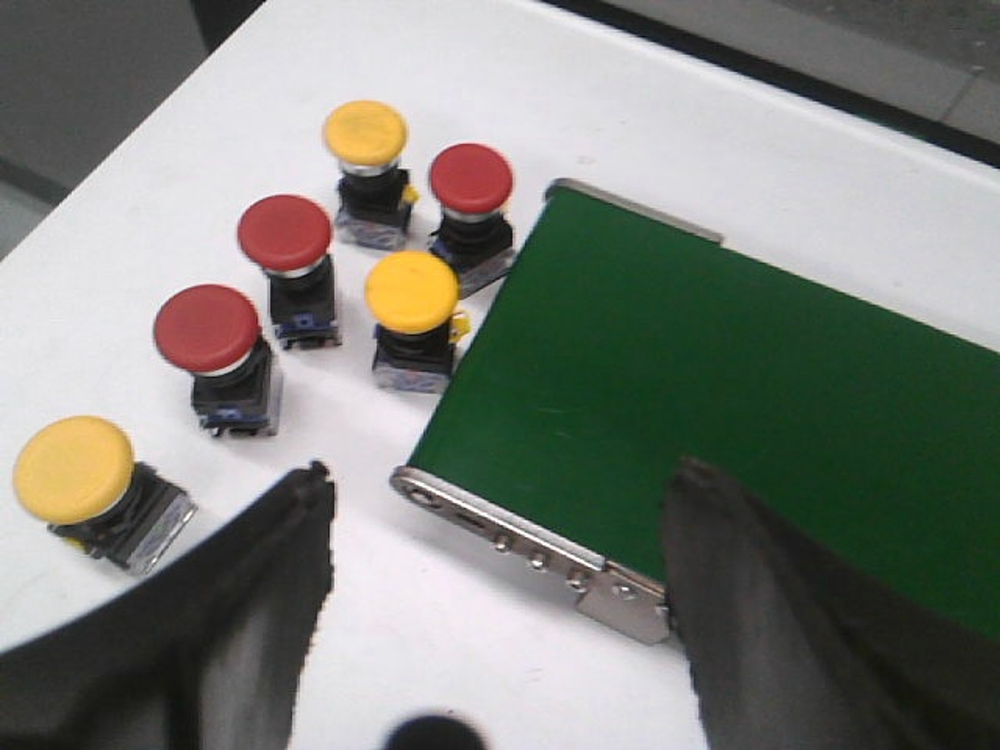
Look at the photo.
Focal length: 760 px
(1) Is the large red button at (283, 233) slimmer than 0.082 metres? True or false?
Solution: true
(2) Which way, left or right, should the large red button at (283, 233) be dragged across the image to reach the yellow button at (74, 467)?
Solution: left
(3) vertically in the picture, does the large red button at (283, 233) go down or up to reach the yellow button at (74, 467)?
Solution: down
